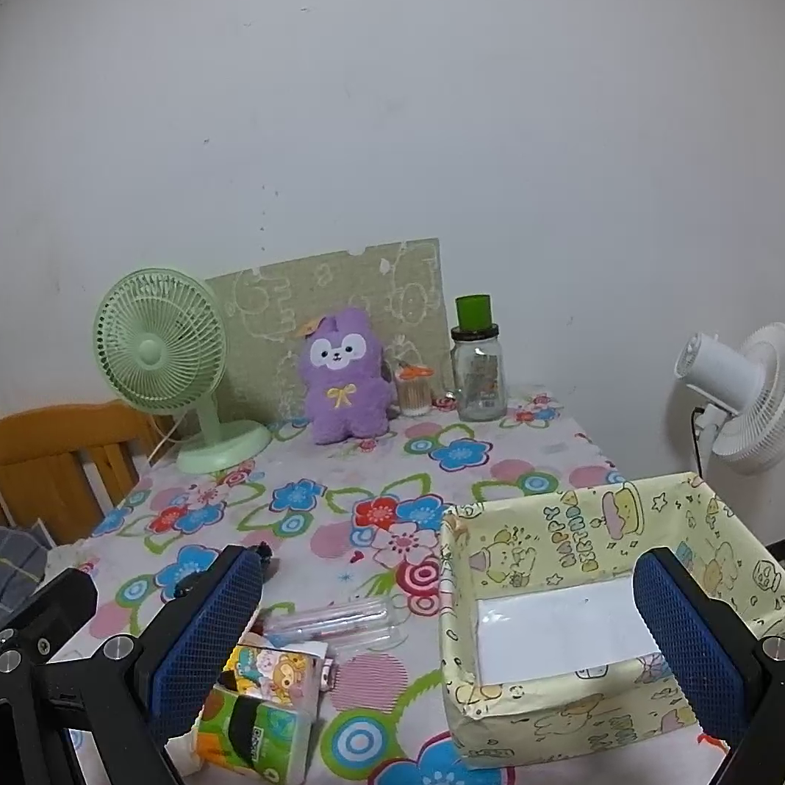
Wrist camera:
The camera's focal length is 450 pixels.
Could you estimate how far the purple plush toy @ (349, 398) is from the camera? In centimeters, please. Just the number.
67.4
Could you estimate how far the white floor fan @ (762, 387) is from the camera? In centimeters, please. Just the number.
64.9
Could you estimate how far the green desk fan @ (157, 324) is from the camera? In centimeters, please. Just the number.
51.3
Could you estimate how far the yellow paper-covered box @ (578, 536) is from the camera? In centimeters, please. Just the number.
31.7
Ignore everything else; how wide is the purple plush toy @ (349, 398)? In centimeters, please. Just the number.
12.7
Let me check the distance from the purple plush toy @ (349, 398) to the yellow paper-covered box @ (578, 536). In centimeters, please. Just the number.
44.8
